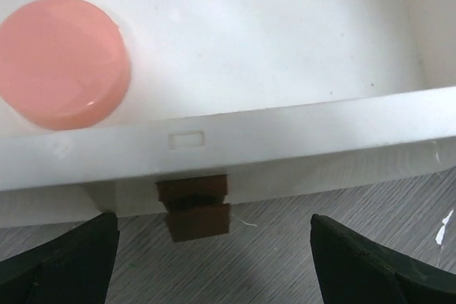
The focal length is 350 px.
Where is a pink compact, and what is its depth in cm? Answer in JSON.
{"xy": [58, 57], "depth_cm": 14.2}
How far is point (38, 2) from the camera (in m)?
0.146
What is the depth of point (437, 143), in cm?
9.9
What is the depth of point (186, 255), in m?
0.220
